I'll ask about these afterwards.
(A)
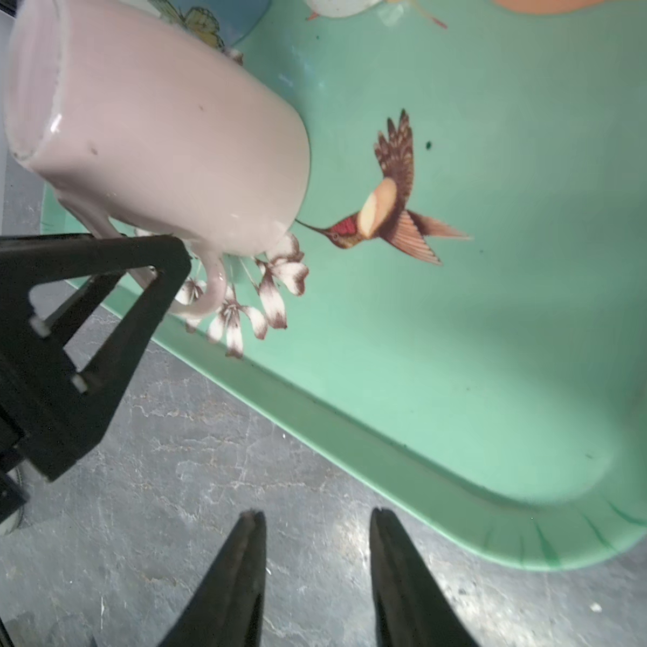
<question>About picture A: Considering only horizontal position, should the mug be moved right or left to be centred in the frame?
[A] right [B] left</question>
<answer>[A]</answer>
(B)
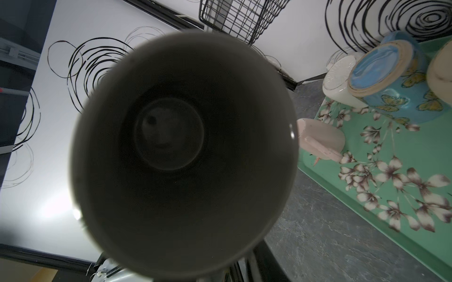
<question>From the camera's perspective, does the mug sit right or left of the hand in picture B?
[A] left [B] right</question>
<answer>[B]</answer>
